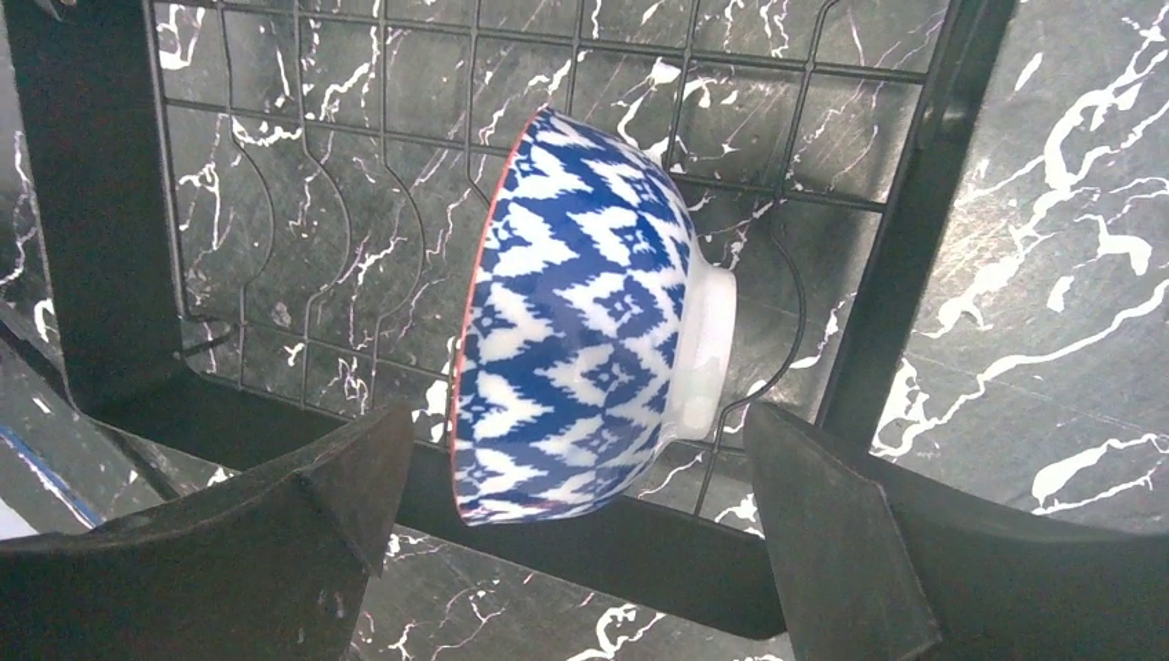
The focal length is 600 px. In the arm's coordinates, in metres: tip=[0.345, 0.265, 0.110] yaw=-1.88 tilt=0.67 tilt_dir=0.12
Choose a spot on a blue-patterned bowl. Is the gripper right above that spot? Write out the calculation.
Blue-patterned bowl: at (598, 322)
Spot straight below the gripper: (554, 407)
Error right in the image: about 0.016 m
Error up in the image: about 0.027 m
Image right, in the arm's axes = (cos(yaw), sin(yaw)) = (cos(-1.88), sin(-1.88)) = (-0.304, -0.953)
Image up, in the arm's axes = (-sin(yaw), cos(yaw)) = (0.953, -0.304)
Move = error right * image right + error up * image up = 0.016 * (-0.304, -0.953) + 0.027 * (0.953, -0.304) = (0.021, -0.023) m
New position = tip + move = (0.345, 0.265) + (0.021, -0.023) = (0.366, 0.242) m
Length of the move = sqrt(0.021^2 + (-0.023)^2) = 0.031 m
Lined up (within 0.02 m)? 0.031 >= 0.02, so no
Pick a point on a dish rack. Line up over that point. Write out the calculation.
Dish rack: at (246, 336)
Spot straight below the gripper: (554, 407)
Error right in the image: about -0.201 m
Error up in the image: about -0.023 m (measured parallel to the ground, though from here the point appears above the landing spot)
Image right, in the arm's axes = (cos(yaw), sin(yaw)) = (cos(-1.88), sin(-1.88)) = (-0.304, -0.953)
Image up, in the arm's axes = (-sin(yaw), cos(yaw)) = (0.953, -0.304)
Move = error right * image right + error up * image up = -0.201 * (-0.304, -0.953) + (-0.023) * (0.953, -0.304) = (0.039, 0.199) m
New position = tip + move = (0.345, 0.265) + (0.039, 0.199) = (0.384, 0.464) m
Length of the move = sqrt(0.039^2 + 0.199^2) = 0.203 m
Lined up already (within 0.02 m)? 0.203 >= 0.02, so no
